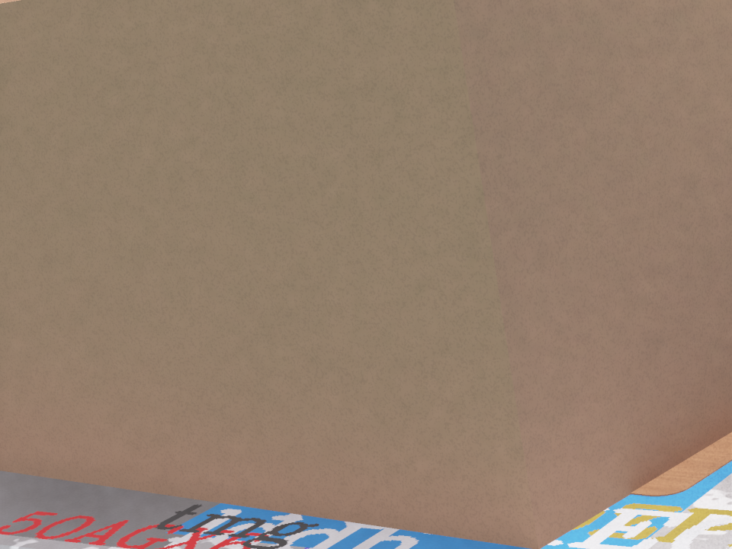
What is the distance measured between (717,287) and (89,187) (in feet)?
0.68

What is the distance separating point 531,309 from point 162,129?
13.8 cm

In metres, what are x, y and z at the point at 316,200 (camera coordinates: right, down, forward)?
(-0.015, -0.022, 0.520)

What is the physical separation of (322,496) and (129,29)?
15.7cm

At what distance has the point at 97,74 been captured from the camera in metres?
0.57

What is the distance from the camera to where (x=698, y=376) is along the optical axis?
55.4 centimetres

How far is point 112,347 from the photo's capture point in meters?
0.60

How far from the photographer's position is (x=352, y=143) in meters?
0.50

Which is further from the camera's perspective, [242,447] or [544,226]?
[242,447]

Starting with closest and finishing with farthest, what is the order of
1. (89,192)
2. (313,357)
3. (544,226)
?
1. (544,226)
2. (313,357)
3. (89,192)

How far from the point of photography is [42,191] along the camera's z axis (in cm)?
60.7

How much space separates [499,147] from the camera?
0.48 metres

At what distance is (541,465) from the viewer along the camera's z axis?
0.50 metres

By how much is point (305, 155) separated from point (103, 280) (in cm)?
11.2

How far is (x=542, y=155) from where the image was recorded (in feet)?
1.62

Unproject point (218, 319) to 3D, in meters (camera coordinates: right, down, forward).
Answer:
(-0.046, 0.014, 0.563)

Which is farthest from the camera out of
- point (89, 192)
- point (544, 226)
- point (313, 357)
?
point (89, 192)

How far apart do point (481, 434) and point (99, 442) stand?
0.18m

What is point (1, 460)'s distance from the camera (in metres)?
0.67

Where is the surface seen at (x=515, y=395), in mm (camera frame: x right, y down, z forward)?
(41, 33, 487)

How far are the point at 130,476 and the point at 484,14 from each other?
22.6 centimetres

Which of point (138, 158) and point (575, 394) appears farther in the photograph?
point (138, 158)
